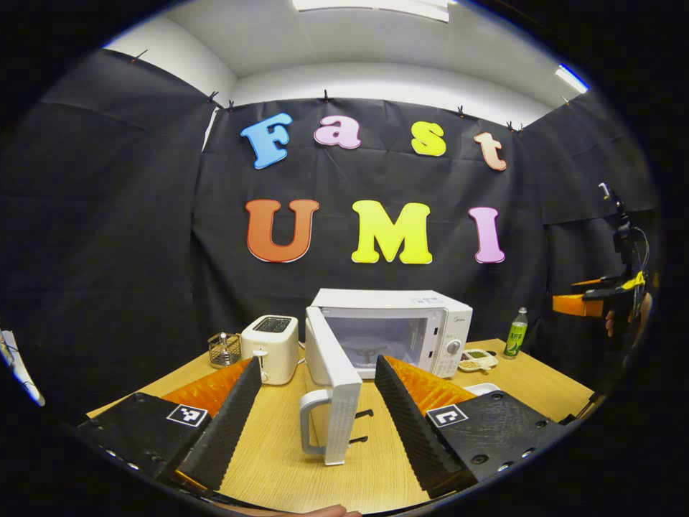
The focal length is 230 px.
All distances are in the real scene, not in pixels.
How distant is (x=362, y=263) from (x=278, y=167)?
23.53 inches

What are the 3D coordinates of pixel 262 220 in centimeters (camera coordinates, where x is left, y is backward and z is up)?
(33.6, -89.1, 17.8)

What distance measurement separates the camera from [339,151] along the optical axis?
3.064 ft

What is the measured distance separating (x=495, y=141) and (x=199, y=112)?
5.127 ft

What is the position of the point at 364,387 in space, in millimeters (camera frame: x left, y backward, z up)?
(-56, -479, -356)

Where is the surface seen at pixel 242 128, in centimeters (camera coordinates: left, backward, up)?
(49.0, -88.9, 74.0)

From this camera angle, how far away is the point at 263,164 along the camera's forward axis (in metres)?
0.909

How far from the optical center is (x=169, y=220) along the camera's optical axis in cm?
69.1

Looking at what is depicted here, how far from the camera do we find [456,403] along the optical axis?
0.070 m

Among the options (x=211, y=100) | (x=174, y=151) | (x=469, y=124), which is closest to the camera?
(x=174, y=151)

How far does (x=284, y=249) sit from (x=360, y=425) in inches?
29.46

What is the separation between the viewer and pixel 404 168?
94.5 centimetres

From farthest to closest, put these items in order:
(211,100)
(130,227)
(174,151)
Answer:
(211,100) → (174,151) → (130,227)

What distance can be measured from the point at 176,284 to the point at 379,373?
90.9cm

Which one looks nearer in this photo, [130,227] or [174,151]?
[130,227]

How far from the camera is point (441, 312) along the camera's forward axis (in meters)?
0.512

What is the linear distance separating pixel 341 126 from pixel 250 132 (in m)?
0.447

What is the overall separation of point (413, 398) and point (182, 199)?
1.023 m

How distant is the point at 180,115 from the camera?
24.60 inches

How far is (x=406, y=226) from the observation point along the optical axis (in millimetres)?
928

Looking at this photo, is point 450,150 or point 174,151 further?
point 450,150

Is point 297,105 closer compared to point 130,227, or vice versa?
point 130,227

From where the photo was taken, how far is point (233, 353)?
525 mm
